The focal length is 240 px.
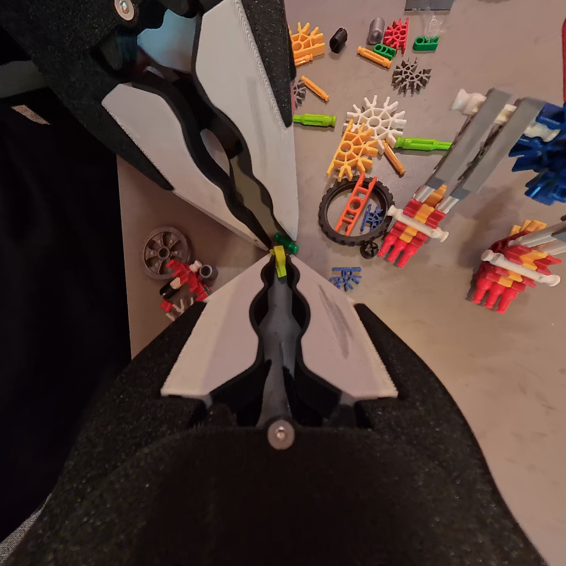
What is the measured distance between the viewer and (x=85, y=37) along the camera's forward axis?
80mm

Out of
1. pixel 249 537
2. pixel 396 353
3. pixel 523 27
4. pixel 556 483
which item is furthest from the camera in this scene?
pixel 523 27

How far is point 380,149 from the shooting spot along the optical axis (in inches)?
5.93

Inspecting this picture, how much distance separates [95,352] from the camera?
0.167 metres

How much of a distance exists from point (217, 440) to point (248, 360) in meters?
0.024

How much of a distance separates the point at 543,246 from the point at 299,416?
0.152m

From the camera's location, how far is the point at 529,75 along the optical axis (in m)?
0.143

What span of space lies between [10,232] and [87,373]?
0.323ft

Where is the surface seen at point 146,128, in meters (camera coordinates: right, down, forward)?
(-0.058, -0.066, 0.102)

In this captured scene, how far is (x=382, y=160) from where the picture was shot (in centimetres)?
15.4

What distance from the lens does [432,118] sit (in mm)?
151

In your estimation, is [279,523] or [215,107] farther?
[215,107]

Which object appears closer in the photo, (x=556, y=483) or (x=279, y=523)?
(x=279, y=523)

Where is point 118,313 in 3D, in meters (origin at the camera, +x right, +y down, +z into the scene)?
(-0.124, 0.023, 0.179)

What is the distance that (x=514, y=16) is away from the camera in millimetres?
148

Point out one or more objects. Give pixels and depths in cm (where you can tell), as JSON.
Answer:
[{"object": "small yellow clip", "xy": [279, 264]}, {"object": "green rod", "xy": [286, 242], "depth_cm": 15.3}]

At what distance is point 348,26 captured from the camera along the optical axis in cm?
16.7

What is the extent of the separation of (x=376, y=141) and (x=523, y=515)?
21.6 cm
